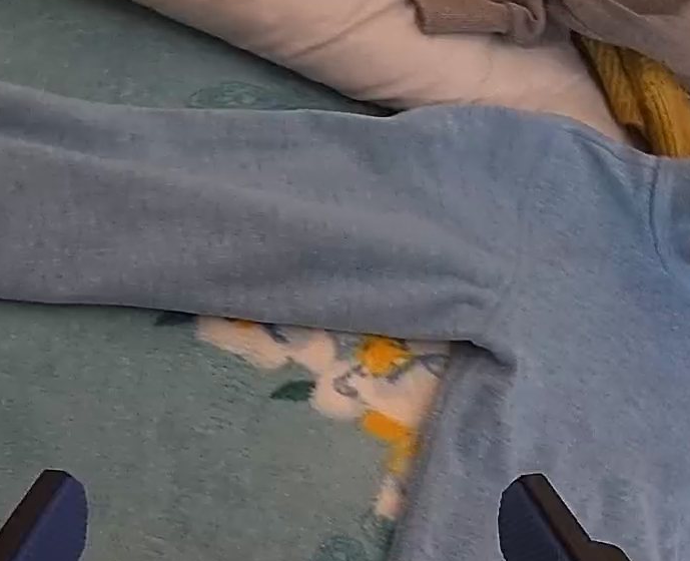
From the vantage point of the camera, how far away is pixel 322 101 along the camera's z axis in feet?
1.008

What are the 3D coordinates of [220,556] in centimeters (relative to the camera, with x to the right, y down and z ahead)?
(-4.2, 9.6, 19.5)

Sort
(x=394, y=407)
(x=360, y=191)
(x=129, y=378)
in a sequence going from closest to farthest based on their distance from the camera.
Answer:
(x=129, y=378), (x=394, y=407), (x=360, y=191)

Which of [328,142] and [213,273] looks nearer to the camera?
[213,273]

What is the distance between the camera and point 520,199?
334 mm

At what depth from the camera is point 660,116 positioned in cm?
32.3

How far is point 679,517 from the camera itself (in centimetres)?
29.4

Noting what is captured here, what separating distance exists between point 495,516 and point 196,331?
14.7 cm

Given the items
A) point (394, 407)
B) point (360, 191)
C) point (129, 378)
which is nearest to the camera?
point (129, 378)

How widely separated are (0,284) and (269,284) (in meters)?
0.104

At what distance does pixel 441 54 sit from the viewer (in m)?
0.305

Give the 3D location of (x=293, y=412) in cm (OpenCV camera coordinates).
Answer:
(-1.9, 5.0, 23.1)

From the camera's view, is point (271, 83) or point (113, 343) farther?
point (271, 83)

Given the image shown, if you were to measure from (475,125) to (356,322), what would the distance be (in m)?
0.132

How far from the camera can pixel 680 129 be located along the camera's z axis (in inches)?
12.81

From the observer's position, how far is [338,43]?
0.945ft

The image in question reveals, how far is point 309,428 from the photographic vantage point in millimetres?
231

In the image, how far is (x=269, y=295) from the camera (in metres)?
0.240

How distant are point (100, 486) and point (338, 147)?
190 millimetres

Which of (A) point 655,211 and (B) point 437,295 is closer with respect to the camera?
(B) point 437,295

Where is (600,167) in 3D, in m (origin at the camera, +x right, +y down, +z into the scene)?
(0.148, -0.065, 0.331)

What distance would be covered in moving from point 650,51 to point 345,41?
6.93 inches

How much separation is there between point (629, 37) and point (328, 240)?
0.213 metres
